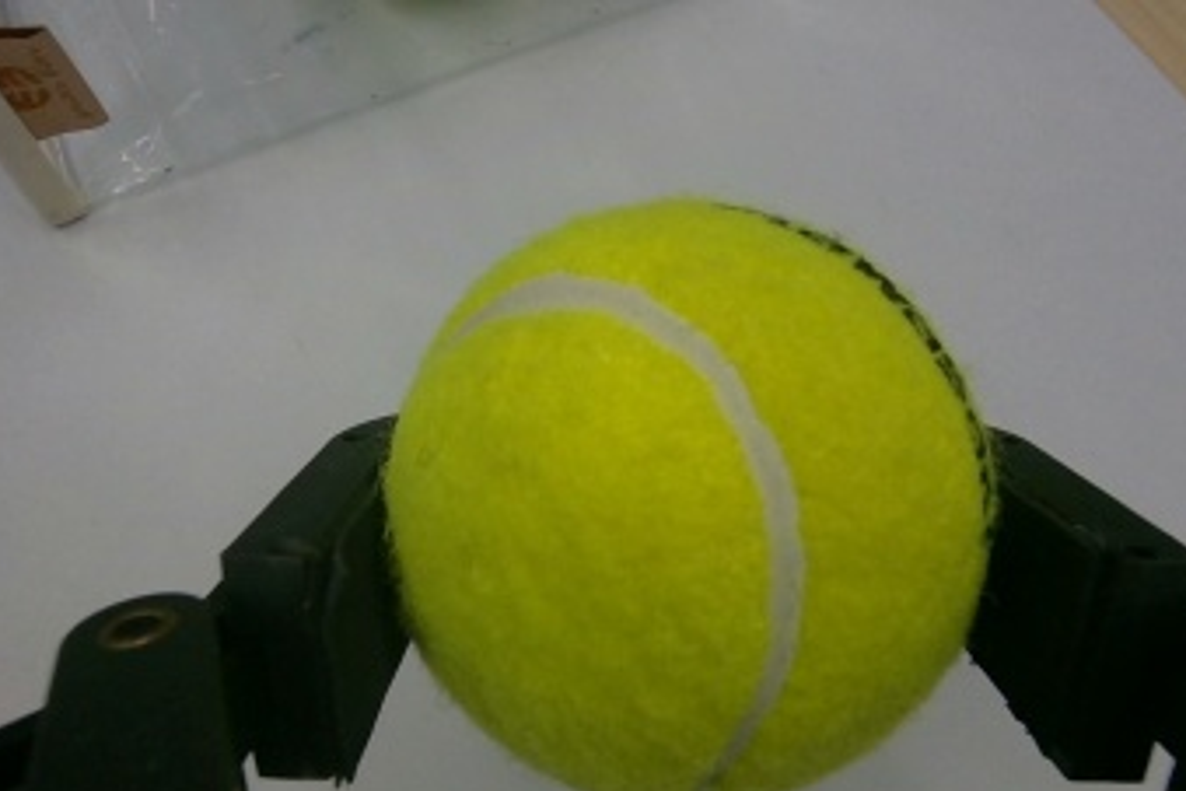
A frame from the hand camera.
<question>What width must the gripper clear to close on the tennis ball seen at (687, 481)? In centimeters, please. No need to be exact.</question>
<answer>Roughly 6 cm.</answer>
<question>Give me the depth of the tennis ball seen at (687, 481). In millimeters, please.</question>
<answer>Roughly 62 mm.</answer>
